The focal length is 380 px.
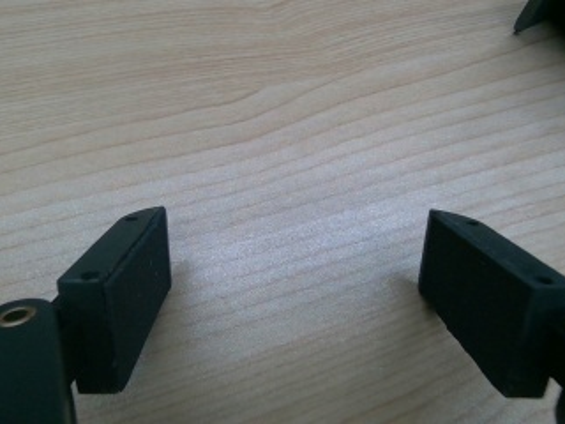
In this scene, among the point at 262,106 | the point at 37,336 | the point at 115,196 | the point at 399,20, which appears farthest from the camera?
the point at 399,20

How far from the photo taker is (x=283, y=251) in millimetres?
112

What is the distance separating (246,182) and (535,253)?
3.54 inches

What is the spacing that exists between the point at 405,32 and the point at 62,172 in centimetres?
14.4

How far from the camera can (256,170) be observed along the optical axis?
125 mm

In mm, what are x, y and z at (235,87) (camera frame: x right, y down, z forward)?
(-18, -46, 142)

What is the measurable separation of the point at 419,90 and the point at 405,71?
11mm

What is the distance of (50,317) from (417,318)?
8.8 centimetres

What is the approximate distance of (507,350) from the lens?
67 mm

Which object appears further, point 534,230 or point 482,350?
point 534,230

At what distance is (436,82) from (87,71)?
0.134 m

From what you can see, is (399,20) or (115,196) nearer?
(115,196)

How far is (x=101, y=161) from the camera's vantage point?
0.122m

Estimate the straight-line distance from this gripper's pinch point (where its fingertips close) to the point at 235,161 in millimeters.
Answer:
33

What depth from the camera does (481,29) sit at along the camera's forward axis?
167 mm

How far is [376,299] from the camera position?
0.352 feet

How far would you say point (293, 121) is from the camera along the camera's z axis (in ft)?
0.446

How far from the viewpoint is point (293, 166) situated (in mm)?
127

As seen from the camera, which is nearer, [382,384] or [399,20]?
[382,384]

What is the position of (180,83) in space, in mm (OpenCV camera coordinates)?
(-38, -48, 141)

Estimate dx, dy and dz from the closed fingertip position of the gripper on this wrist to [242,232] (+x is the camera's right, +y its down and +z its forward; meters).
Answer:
(-0.015, -0.002, 0.000)

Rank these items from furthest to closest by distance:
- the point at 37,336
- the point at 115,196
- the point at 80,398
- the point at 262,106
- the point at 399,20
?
the point at 399,20 > the point at 262,106 > the point at 115,196 > the point at 80,398 > the point at 37,336

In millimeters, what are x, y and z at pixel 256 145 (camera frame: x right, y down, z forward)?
(-9, -22, 130)

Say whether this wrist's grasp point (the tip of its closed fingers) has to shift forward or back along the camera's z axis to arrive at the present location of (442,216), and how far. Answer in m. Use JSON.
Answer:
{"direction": "back", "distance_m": 0.026}

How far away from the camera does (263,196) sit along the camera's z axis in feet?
0.395

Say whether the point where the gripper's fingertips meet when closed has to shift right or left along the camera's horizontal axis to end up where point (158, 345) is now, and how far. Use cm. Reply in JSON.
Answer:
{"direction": "left", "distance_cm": 3.5}
